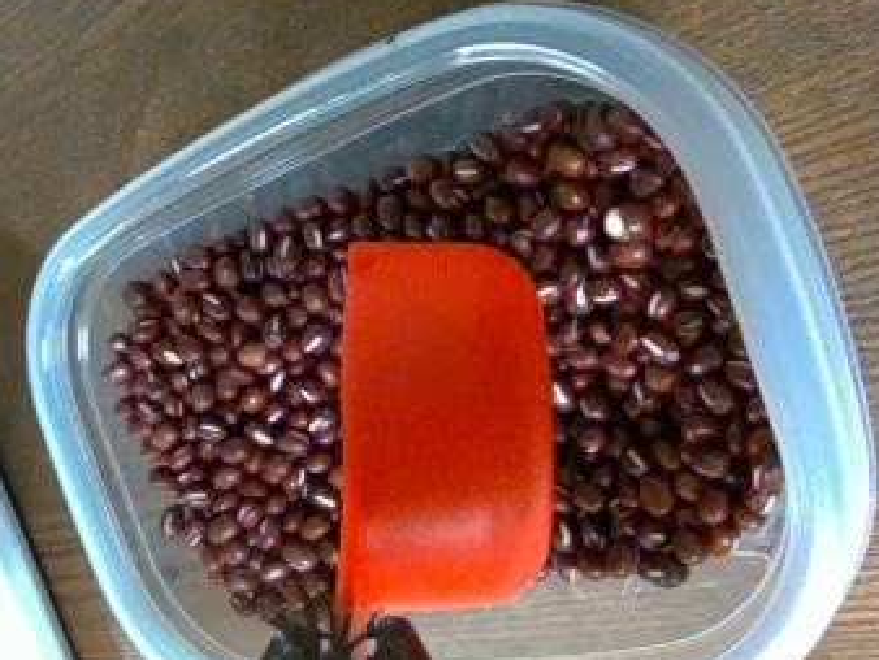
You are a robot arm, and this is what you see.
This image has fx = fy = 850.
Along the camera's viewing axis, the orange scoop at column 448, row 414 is 10.5 centimetres out.
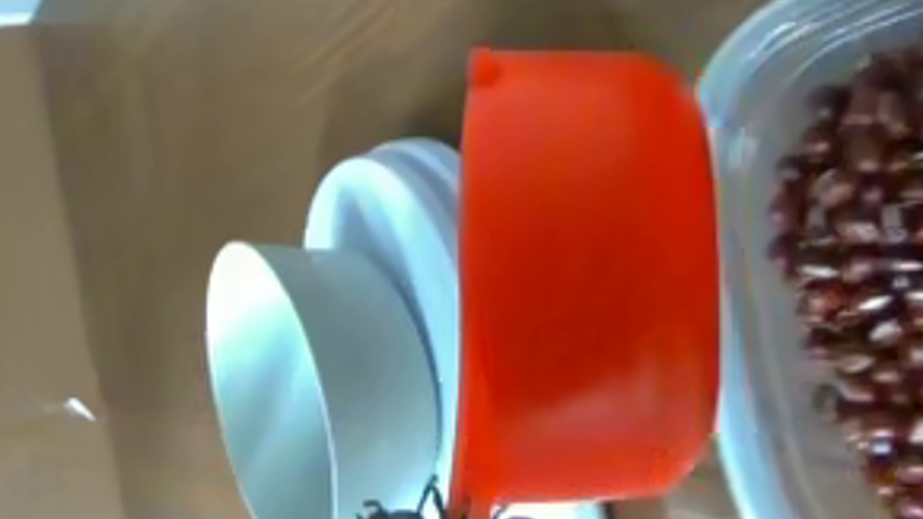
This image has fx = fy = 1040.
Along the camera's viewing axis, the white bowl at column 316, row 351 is 32.5 centimetres out.
